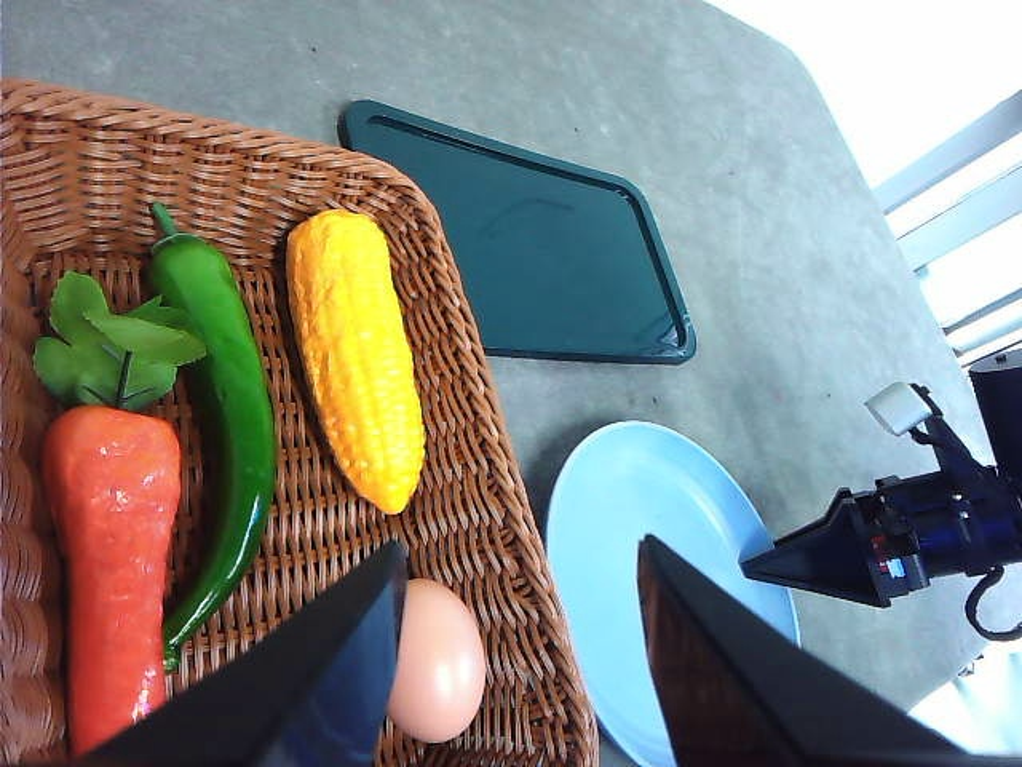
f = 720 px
estimated width of the corn: 46 mm.
max dimension of the corn: 137 mm.
